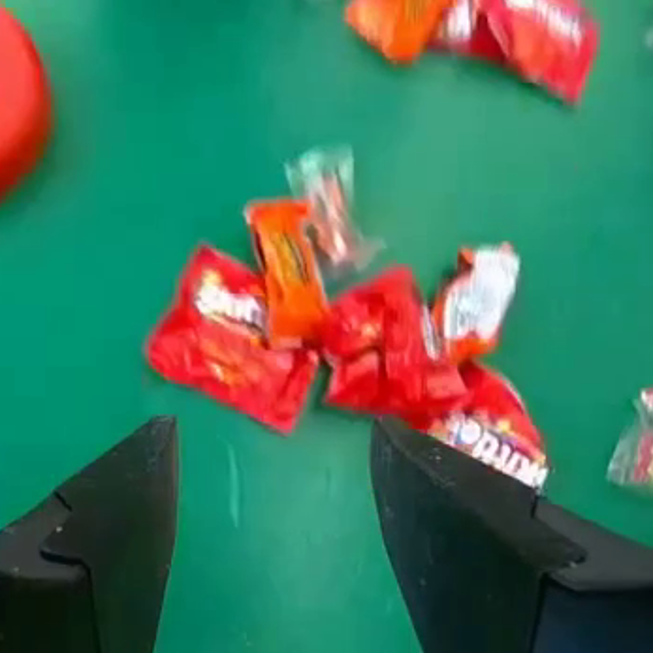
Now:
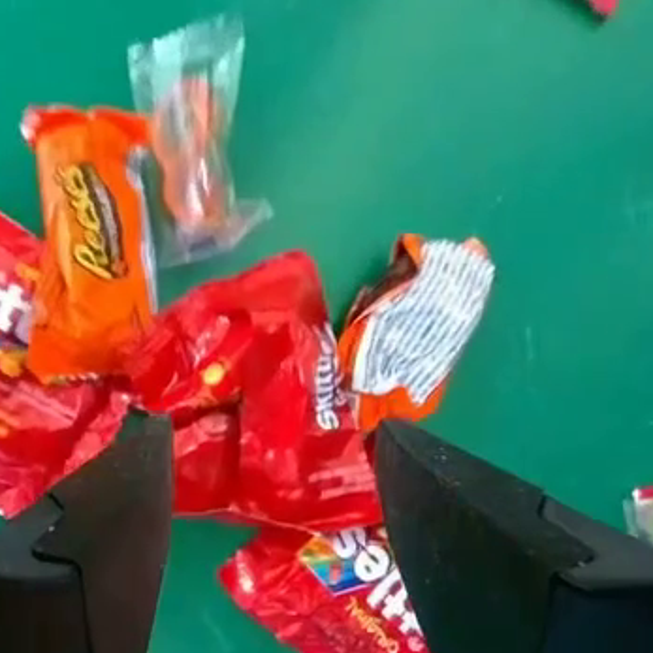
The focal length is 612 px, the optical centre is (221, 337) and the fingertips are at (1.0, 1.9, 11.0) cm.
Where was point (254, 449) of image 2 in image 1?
[394, 371]
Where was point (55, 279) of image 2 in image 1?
[273, 293]
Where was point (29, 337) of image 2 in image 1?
[262, 325]
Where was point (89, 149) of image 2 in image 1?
[280, 223]
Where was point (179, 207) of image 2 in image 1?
[331, 249]
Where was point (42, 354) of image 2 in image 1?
[271, 333]
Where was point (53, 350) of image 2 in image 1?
[277, 330]
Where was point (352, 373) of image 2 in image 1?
[443, 327]
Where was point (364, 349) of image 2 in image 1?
[448, 313]
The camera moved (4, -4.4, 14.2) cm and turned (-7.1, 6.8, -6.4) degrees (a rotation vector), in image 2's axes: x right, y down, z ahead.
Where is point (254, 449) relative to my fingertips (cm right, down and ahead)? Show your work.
In image 1: (394, 371)
Lens distortion: small
Corrected for the turn = (394, 371) rotated by (7.1, -6.8, 6.4) degrees = (317, 310)
Parallax in y = 310 - 449 = -139 px
Pixels from centre = 310 - 337 = -27 px
Depth = (focal length * move down - pixels from centre * move ahead) / parallax = (612 * (-4.4) - (-27) * 14.2) / (-139) = (-2692.8 - (-383.4)) / (-139) = -2309.4 / (-139) = 16.6 cm
Right of the camera = (x - centre x) * depth / focal length = (254 - 221) * 16.6 / 612 = 0.9 cm
Down from the camera = (y - centre y) * depth / focal length = (449 - 337) * 16.6 / 612 = 3.0 cm
Offset = (right, down, depth) - fingertips = (0.9, 3.0, 16.6) - (1.0, 1.9, 11.0) = (-0.1, 1.1, 5.6) cm
Between the fingers? no
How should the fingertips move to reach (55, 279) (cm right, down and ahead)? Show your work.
In image 1: (273, 293)
Lens distortion: small
Corrected for the turn = (273, 293) rotated by (7.1, -6.8, 6.4) degrees = (209, 218)
Parallax in x = 209 - 55 = 154 px
Pixels from centre = 209 - 221 = -12 px
Depth = (focal length * move right - pixels from centre * move ahead) / parallax = (612 * 4 - (-12) * 14.2) / 154 = (2448 - (-170.4)) / 154 = 2618.4 / 154 = 17.0 cm
Right of the camera = (x - centre x) * depth / focal length = (55 - 221) * 17.0 / 612 = -4.6 cm
Down from the camera = (y - centre y) * depth / focal length = (279 - 337) * 17.0 / 612 = -1.6 cm
Offset = (right, down, depth) - fingertips = (-4.6, -1.6, 17.0) - (1.0, 1.9, 11.0) = (-5.6, -3.5, 6.0) cm
Between the fingers? no
